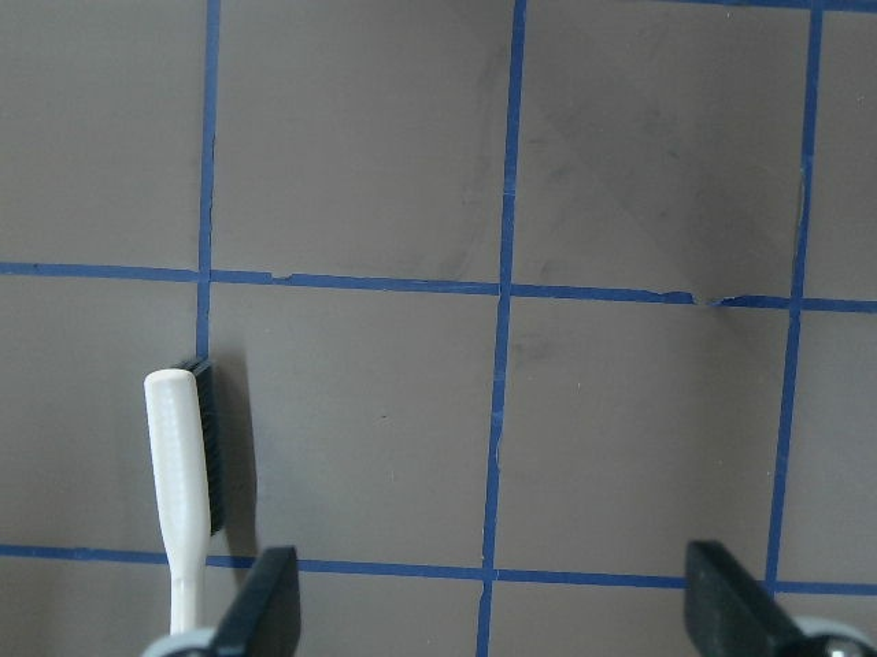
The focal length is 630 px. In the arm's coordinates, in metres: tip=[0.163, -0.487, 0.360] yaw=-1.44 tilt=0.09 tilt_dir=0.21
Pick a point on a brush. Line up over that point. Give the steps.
Brush: pixel (187, 464)
Where the gripper would land: (461, 396)
Gap right in the picture ≈ -0.205 m
Gap up in the picture ≈ -0.041 m
Picture right, in the arm's axes = (cos(yaw), sin(yaw)) = (cos(-1.44), sin(-1.44)) = (0.130, -0.991)
Picture up, in the arm's axes = (-sin(yaw), cos(yaw)) = (0.991, 0.130)
Move = gap right × picture right + gap up × picture up = -0.205 × (0.130, -0.991) + (-0.041) × (0.991, 0.130) = (-0.067, 0.198) m
New position = tip + move = (0.163, -0.487) + (-0.067, 0.198) = (0.096, -0.289) m
Distance to move = √((-0.067)² + 0.198²) = 0.209 m
Lined up before the move (within 0.02 m)? 0.209 ≥ 0.02, so no
